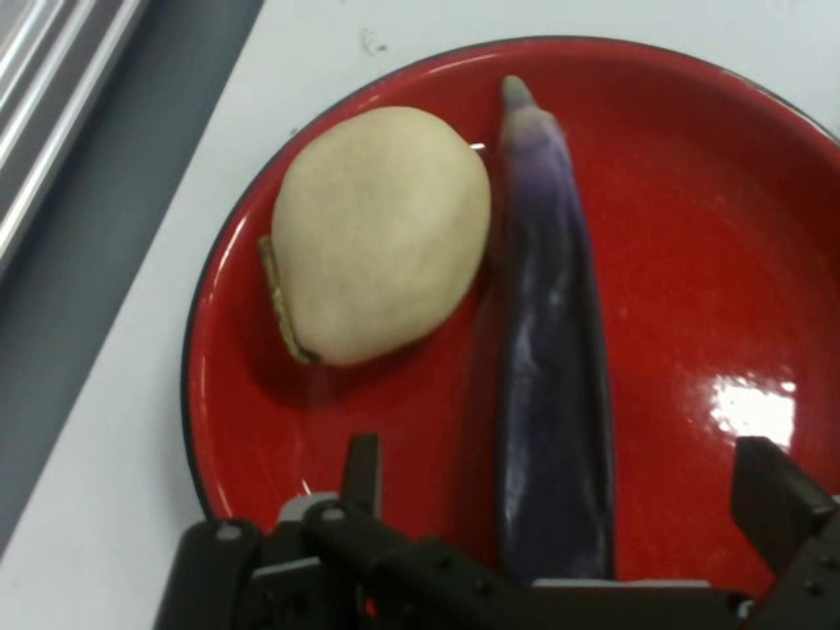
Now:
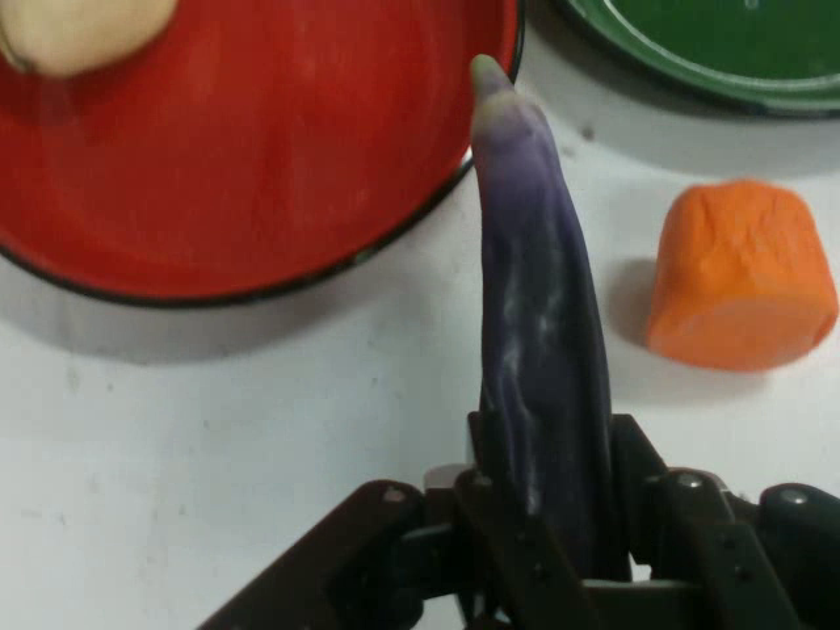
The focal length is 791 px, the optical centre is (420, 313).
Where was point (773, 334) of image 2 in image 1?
out of view
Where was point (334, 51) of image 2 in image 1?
[671, 352]
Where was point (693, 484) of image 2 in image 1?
on the gripper
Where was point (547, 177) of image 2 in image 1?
moved
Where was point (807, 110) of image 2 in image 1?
out of view
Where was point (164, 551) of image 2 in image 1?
out of view
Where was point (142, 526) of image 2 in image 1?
out of view
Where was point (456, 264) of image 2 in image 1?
out of view
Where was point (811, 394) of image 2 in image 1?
out of view
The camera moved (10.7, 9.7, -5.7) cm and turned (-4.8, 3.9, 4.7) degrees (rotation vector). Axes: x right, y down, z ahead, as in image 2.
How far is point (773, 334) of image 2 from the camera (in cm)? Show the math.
Same point in image 1: out of view, so can't triangulate
Depth by eye ≈ 25.5 cm
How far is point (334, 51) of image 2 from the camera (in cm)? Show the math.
Same point in image 1: (671, 352)
Lens distortion: small
Without the rotation = (671, 352) rotated by (4.8, -3.9, -4.7) degrees = (613, 267)
Parallax in x = 613 − 334 = 279 px
Pixels from centre = 613 − 420 = 193 px
Depth = (focal length × move right − pixels from centre × move ahead) ÷ parallax = (791 × 10.7 − 193 × (-5.7)) ÷ 279 = (8463.7 − (-1100.1)) ÷ 279 = 9563.8 ÷ 279 = 34.3 cm
